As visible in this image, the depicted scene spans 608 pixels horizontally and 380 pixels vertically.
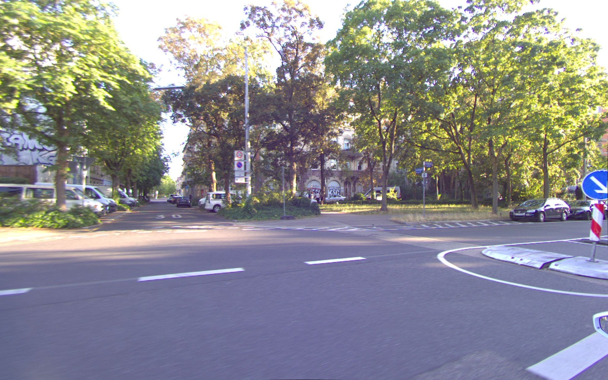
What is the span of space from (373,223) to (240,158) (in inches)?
345

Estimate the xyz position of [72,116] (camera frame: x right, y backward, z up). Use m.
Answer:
(-11.86, -15.84, 3.72)

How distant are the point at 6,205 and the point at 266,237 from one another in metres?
12.0

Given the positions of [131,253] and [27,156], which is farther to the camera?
[27,156]

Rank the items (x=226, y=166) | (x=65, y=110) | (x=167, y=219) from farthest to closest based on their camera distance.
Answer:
(x=226, y=166) → (x=167, y=219) → (x=65, y=110)

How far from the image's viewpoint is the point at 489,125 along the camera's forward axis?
18.1 meters

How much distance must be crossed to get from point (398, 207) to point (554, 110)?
12.4 metres

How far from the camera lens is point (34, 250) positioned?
345 inches

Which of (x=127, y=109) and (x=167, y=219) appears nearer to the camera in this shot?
(x=127, y=109)

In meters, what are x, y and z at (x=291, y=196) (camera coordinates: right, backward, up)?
(-1.12, -23.56, -0.32)

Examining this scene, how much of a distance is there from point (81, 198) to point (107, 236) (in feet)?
16.9

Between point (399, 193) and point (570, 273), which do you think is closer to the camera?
point (570, 273)

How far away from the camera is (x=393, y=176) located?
5441 centimetres

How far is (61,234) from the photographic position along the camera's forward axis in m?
12.7

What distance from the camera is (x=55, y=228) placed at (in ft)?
44.8

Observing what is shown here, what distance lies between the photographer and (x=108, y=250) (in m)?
8.53

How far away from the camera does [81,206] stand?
1555cm

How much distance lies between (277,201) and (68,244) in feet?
43.1

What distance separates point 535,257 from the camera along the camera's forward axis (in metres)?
6.84

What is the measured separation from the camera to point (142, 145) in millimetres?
35460

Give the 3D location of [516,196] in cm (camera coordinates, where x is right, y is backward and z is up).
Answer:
(2364, -3517, -48)

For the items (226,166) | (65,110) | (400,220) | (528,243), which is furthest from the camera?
(226,166)

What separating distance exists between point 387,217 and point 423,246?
34.7 feet
